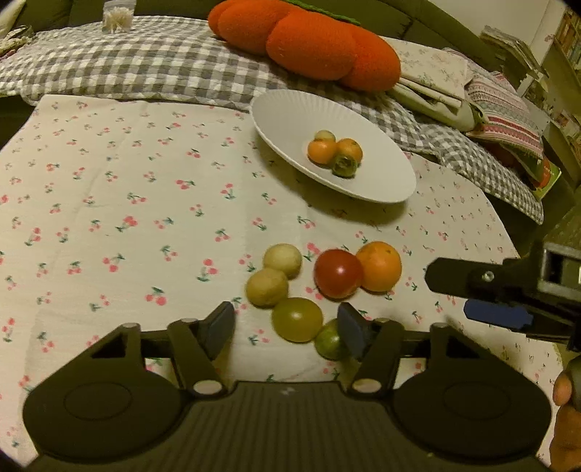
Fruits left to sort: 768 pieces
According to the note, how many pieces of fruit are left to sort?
There are 768 pieces of fruit left to sort.
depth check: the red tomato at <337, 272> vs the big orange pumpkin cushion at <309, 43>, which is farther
The big orange pumpkin cushion.
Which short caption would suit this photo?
A black gripper hovers over small, colourful round fruits on a patterned tablecloth.
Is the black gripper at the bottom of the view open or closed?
Open
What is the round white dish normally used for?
Holding or serving food
